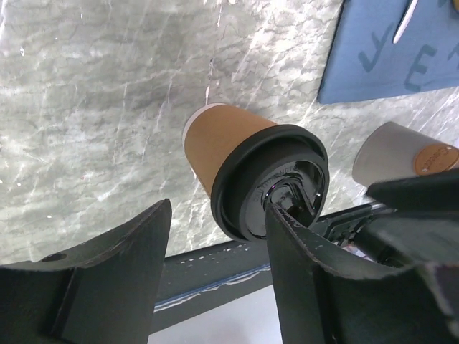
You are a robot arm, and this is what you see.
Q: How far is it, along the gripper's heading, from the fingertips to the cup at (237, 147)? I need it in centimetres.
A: Roughly 3.8 centimetres
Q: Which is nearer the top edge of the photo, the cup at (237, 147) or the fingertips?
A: The cup at (237, 147)
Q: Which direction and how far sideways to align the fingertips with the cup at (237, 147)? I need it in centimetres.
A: 1.0 centimetres right
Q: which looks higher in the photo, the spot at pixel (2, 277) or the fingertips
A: The fingertips
